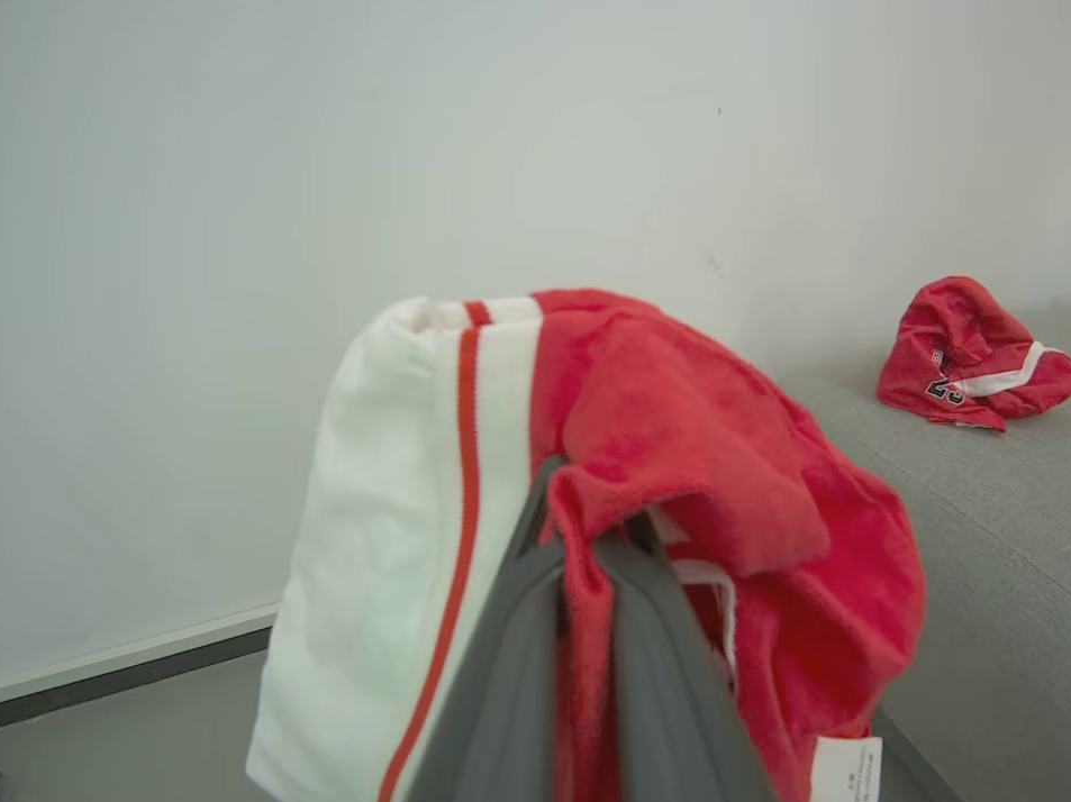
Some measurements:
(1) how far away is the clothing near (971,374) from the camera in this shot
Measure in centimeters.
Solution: ~53 cm
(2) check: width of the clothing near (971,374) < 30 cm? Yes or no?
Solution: yes
